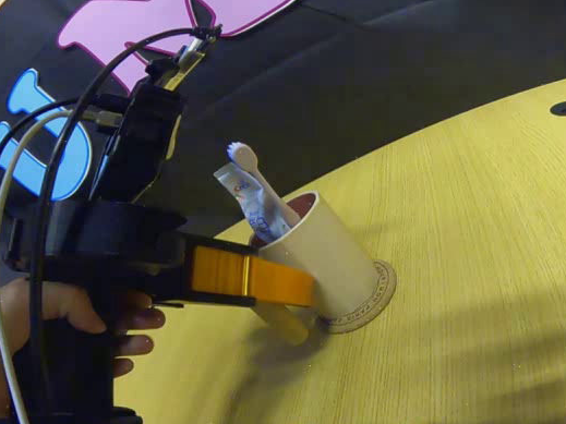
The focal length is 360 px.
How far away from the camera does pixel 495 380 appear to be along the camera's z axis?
0.15 m

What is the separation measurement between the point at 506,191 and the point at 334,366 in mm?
250

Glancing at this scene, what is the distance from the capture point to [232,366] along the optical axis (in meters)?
0.35

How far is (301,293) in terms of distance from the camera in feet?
0.86

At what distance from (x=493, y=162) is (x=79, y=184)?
2.566 ft

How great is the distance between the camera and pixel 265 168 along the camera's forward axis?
2.164 feet

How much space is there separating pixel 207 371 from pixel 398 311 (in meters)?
0.25

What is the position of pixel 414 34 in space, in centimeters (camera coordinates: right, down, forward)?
(18.1, -32.2, 44.8)

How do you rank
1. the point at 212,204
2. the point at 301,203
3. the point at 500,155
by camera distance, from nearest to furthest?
the point at 301,203
the point at 500,155
the point at 212,204

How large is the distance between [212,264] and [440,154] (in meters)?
0.37

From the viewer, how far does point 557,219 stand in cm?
22.0

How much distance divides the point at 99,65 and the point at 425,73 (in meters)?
0.55

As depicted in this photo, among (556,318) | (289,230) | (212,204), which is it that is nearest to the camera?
(556,318)

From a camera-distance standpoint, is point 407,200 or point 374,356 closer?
point 374,356

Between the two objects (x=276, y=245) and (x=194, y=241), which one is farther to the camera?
(x=276, y=245)

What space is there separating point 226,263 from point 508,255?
21.1 cm

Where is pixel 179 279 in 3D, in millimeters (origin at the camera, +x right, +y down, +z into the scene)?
(-64, 44, 205)

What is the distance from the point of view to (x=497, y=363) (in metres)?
0.16

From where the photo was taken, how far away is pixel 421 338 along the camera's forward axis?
0.22 metres

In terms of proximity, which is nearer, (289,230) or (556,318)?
(556,318)

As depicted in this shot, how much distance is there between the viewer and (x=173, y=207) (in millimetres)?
746

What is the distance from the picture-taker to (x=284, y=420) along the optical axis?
23.6 centimetres

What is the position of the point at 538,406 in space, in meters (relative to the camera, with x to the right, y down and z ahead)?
(0.136, 0.113, 0.122)
